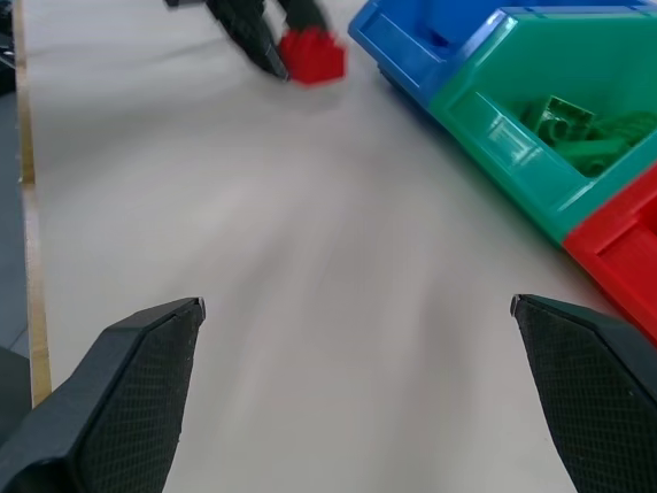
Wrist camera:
Query: How wide do my fingers need to spread to hold the red block at x=314, y=58? (Unit: mm)
Result: Roughly 45 mm
Query: Tell me how far into the scene the red block at x=314, y=58 sits, measured from the camera. (Unit: mm)
Result: Roughly 304 mm
Query: Report the depth value at the blue bin. (Unit: mm)
Result: Roughly 280 mm
